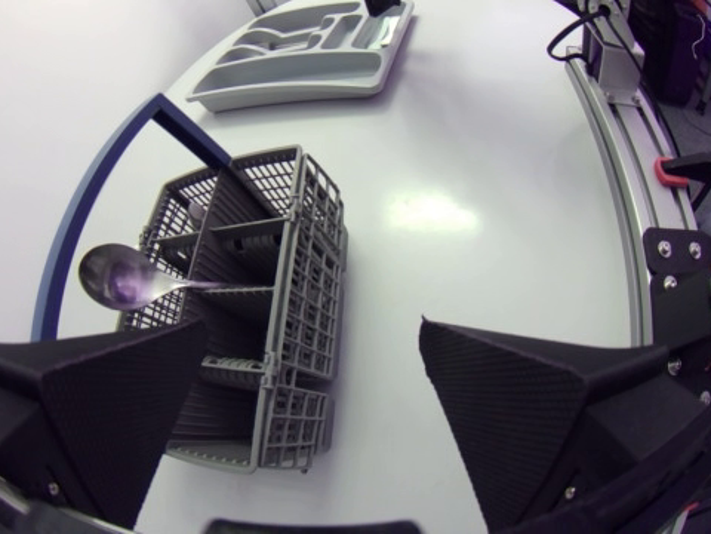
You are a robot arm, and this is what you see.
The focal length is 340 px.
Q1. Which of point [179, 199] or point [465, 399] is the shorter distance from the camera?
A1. point [465, 399]

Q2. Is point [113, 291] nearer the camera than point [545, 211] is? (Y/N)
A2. Y

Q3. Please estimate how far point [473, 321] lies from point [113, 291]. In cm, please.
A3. 25.9 centimeters

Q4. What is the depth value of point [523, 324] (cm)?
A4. 24.7 centimeters

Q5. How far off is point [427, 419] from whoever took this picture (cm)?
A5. 24.0 centimeters

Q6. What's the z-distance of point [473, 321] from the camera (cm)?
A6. 26.1 centimeters

